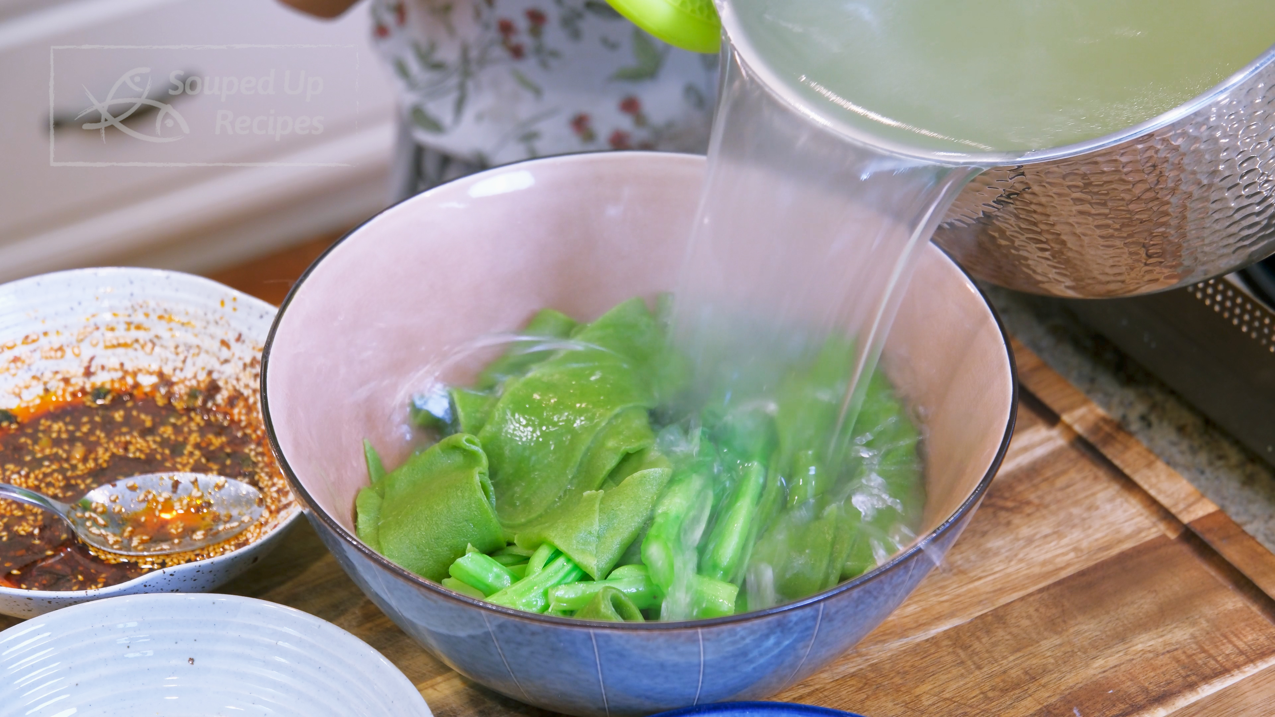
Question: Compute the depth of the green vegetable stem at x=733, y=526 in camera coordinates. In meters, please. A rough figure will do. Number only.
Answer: 0.46

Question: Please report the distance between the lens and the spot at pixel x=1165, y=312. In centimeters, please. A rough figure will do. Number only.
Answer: 55

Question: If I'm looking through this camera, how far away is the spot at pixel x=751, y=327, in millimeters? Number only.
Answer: 505

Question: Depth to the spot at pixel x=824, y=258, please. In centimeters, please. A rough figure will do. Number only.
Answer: 48

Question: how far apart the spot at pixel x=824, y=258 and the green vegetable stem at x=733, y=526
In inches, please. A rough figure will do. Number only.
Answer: 4

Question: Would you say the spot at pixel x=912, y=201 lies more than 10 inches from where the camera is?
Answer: yep

